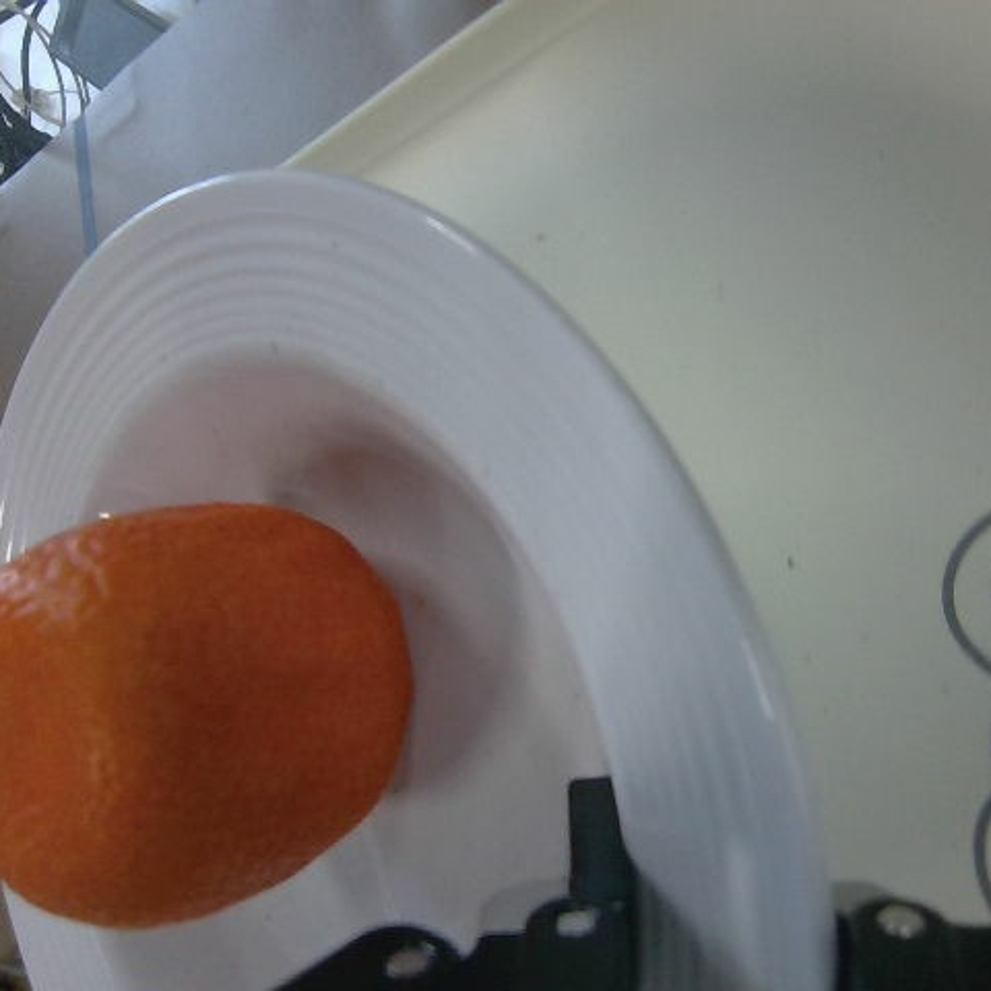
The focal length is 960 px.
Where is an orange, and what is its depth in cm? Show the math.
Position in the image: (176, 686)
Edges: (138, 514), (217, 906)
Span in pixels = √((217 − 138)² + (906 − 514)²) = 400 px
Physical span ≈ 6.5 cm
Depth = focal length × physical span ÷ span in pixels = 960 × 6.5 ÷ 400 = 15.6 cm
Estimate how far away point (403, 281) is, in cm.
13.5
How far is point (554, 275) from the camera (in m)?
0.26
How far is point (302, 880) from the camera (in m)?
0.22
